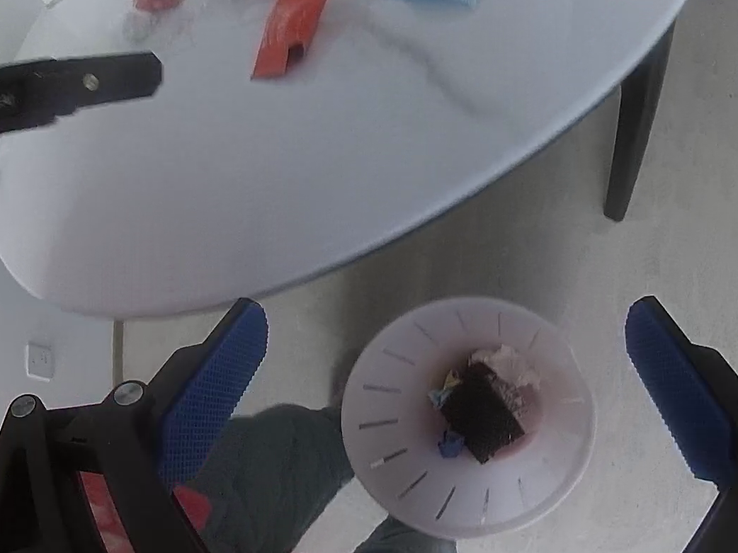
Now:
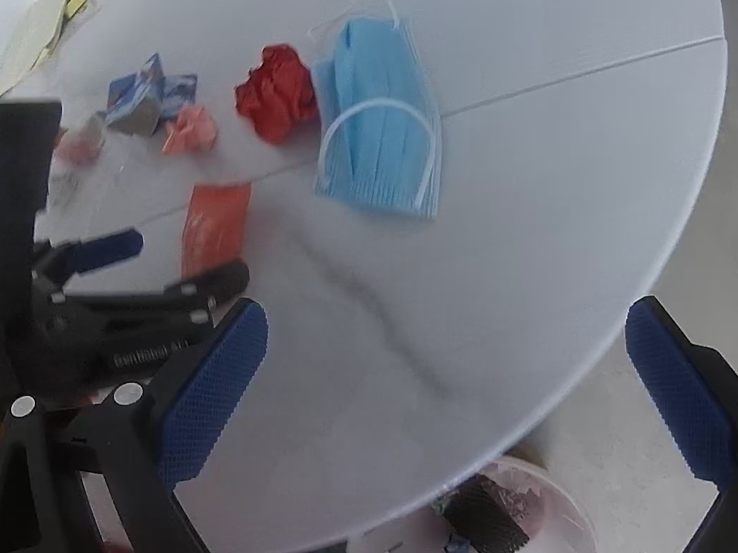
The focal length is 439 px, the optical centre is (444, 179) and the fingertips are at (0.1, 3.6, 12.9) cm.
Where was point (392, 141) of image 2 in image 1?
out of view
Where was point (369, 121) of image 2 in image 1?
out of view
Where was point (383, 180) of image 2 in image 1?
out of view
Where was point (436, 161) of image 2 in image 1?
out of view
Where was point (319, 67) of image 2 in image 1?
out of view
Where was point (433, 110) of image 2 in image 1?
out of view
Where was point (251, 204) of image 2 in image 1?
[328, 2]
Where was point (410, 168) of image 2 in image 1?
out of view
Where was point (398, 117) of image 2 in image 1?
out of view
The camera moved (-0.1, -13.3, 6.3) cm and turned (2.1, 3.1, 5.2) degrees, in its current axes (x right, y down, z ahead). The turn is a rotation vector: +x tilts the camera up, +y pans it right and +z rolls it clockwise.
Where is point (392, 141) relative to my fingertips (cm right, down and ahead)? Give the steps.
Match in image 1: out of view, so can't triangulate
Depth ≈ 23.0 cm
Right of the camera = (x − centre x) × depth / focal length = (392 − 444) × 23.0 / 439 = -2.7 cm
Down from the camera = (y − centre y) × depth / focal length = (141 − 179) × 23.0 / 439 = -2.0 cm
From the fingertips = (right, down, depth) − fingertips = (-2.7, -2.0, 23.0) − (0.1, 3.6, 12.9) = (-2.8, -5.6, 10.1) cm
Would the fingertips close on that exact spot? no
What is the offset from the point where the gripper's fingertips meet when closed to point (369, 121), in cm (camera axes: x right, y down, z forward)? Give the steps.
Match in image 1: out of view, so can't triangulate
Depth ≈ 22.9 cm
Right of the camera = (x − centre x) × depth / focal length = (369 − 444) × 22.9 / 439 = -3.9 cm
Down from the camera = (y − centre y) × depth / focal length = (121 − 179) × 22.9 / 439 = -3.0 cm
From the fingertips = (right, down, depth) − fingertips = (-3.9, -3.0, 22.9) − (0.1, 3.6, 12.9) = (-4.0, -6.6, 10.0) cm
Would the fingertips close on that exact spot? no
